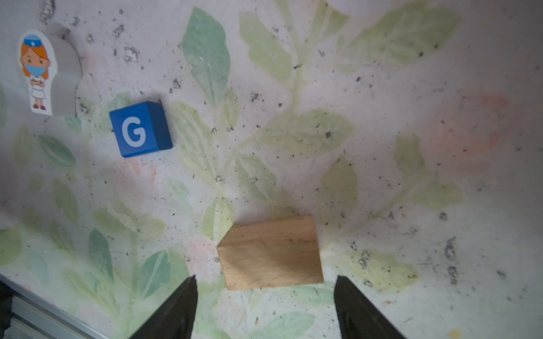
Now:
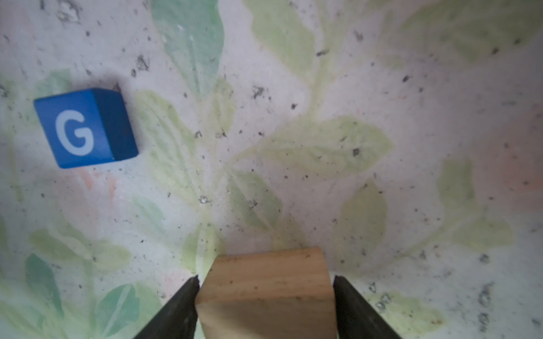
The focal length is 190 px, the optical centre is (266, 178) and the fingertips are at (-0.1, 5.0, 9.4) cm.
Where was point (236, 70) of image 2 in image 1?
[239, 83]
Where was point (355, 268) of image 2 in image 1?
[337, 229]
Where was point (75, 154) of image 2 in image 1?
[133, 146]
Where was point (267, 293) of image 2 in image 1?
[268, 239]
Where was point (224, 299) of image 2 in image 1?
[237, 244]
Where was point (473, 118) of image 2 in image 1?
[413, 103]
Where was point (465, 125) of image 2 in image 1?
[408, 109]
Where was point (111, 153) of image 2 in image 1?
[156, 144]
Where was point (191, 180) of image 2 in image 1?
[209, 164]
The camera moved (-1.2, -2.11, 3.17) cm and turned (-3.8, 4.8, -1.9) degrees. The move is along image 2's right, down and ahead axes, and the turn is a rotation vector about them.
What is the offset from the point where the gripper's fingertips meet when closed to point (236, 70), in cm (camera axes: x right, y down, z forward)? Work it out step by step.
In image 1: (239, 83)
Lens distortion: small
Corrected for the turn = (239, 83) rotated by (3.8, -4.8, 1.9) degrees = (225, 64)
Parallax in x = 225 - 236 = -11 px
Pixels from centre = 225 - 266 = -41 px
Depth = (focal length * move right - pixels from centre * move ahead) / parallax = (190 * (-1.2) - (-41) * 3.17) / (-11) = (-228 - (-129.97)) / (-11) = -98.03 / (-11) = 8.9 cm
Right of the camera ~ -1.4 cm
Down from the camera ~ -4.8 cm
From the fingertips = (right, down, depth) - fingertips = (-1.4, -4.8, 8.9) - (-0.1, 5.0, 9.4) = (-1.3, -9.8, -0.5) cm
Between the fingers? no
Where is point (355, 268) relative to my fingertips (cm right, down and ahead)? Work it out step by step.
In image 1: (337, 229)
Lens distortion: small
Corrected for the turn = (337, 229) rotated by (3.8, -4.8, 1.9) degrees = (317, 217)
Parallax in y = 217 - 268 = -51 px
Pixels from centre = 217 - 178 = 39 px
Depth = (focal length * move down - pixels from centre * move ahead) / parallax = (190 * (-2.11) - 39 * 3.17) / (-51) = (-400.9 - 123.63) / (-51) = -524.53 / (-51) = 10.3 cm
Right of the camera ~ 4.8 cm
Down from the camera ~ 4.5 cm
From the fingertips = (right, down, depth) - fingertips = (4.8, 4.5, 10.3) - (-0.1, 5.0, 9.4) = (4.9, -0.5, 0.9) cm
Between the fingers? maybe
